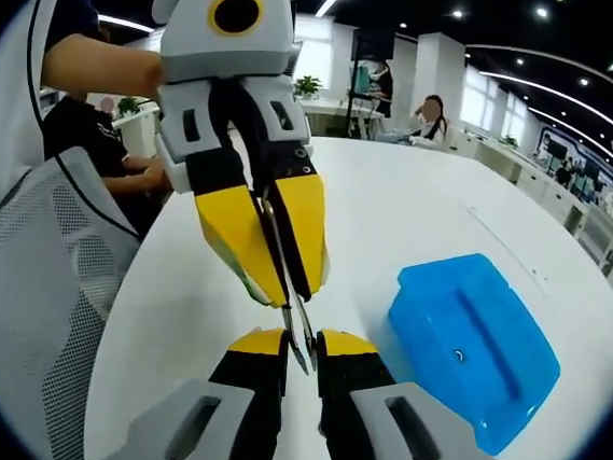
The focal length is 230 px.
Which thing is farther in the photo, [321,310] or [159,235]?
[159,235]

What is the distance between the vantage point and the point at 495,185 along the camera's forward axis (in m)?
0.579

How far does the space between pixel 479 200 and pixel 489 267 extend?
14.95 inches

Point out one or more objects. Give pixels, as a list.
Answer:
- mesh chair [23,321]

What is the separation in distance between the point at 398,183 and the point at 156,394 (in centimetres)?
51.5

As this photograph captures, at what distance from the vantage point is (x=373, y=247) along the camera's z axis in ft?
0.897

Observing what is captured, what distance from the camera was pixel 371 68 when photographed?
147.1 centimetres

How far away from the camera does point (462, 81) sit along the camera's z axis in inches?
111.20

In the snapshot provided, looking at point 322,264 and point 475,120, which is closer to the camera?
point 322,264

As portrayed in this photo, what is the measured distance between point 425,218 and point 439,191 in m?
0.162

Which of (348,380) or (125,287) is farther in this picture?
(125,287)

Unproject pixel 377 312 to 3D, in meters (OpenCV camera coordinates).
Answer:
(0.066, 0.077, 0.194)

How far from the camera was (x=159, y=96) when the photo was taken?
88 millimetres

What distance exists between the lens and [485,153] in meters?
2.129

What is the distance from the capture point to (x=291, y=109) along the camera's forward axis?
0.366 feet

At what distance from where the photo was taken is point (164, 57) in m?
0.075

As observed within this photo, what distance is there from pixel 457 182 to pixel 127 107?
4.011m

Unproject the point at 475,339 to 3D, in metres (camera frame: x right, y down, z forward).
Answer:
(0.167, 0.109, 0.159)
